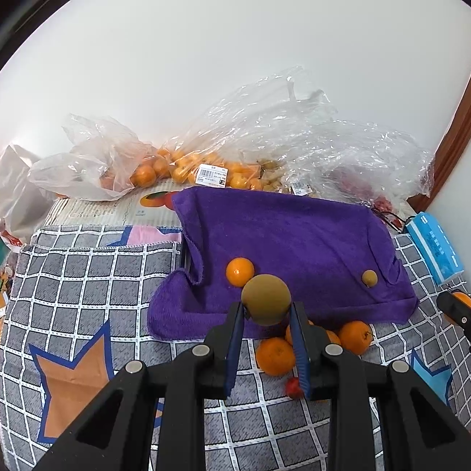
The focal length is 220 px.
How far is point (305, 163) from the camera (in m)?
0.36
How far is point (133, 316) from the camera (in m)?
0.21
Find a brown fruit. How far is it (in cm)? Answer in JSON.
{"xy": [266, 299], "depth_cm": 11.2}
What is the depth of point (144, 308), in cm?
21.4
